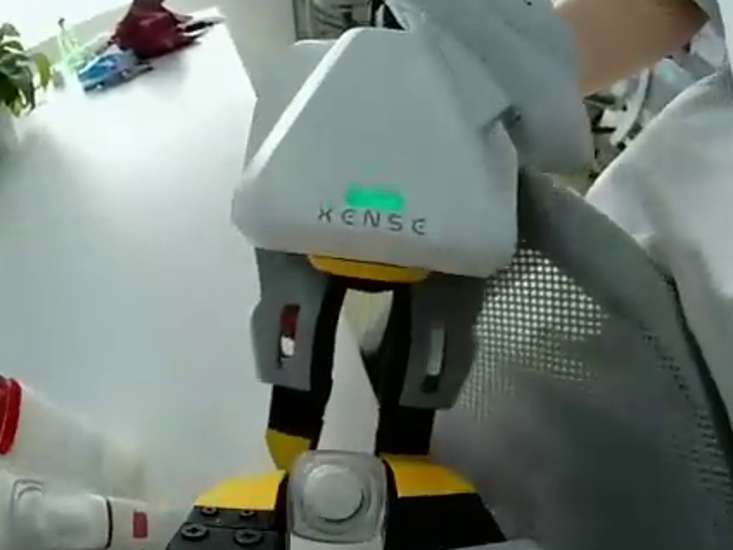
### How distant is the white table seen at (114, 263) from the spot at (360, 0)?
182.9 cm.

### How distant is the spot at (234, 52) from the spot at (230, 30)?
139.4 cm.

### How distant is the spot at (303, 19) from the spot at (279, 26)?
17.0 cm.

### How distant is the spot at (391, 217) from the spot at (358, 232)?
0.6 cm.

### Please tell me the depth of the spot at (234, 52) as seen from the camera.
68.3 cm.

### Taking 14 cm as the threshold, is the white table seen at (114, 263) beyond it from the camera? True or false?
True.

